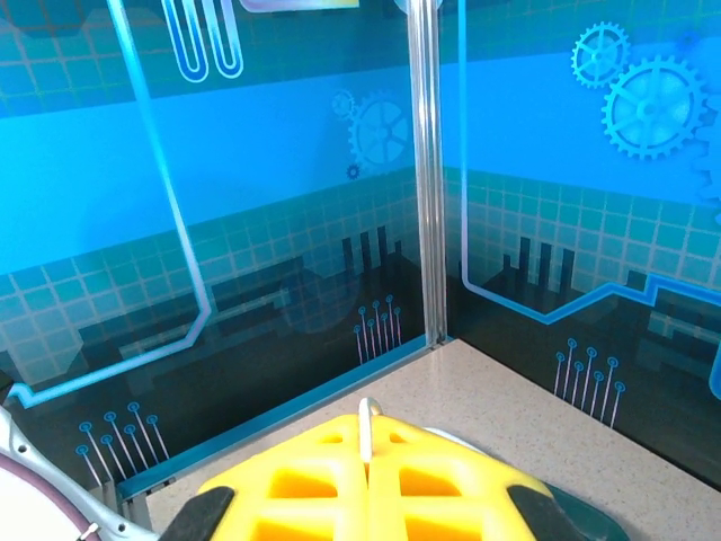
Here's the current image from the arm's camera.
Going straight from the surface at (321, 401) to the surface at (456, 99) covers 64.8 cm.
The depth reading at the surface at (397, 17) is 78.1 cm.
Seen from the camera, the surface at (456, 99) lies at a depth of 81.7 cm.
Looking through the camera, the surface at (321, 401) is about 90.8 cm away.
